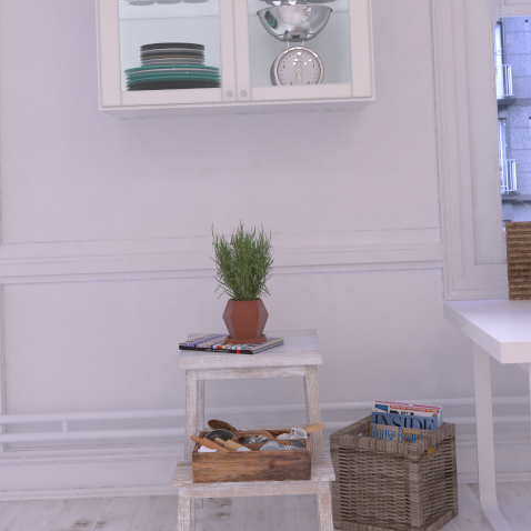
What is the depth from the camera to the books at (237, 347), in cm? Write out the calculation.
Edge pixels: (183, 341), (278, 345)
Real span across the line of sight ≈ 27.5 cm
Apparent span = √((278 - 183)² + (345 - 341)²) = 95 px
Focal length ≈ 990 px
Depth = focal length × real span / apparent span = 990 × 27.5 / 95 = 286.6 cm
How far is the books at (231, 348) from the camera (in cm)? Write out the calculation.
Edge pixels: (178, 345), (281, 345)
Real span across the line of sight ≈ 29.7 cm
Apparent span = 281 - 178 = 103 px
Depth = focal length × real span / apparent span = 990 × 29.7 / 103 = 285.5 cm
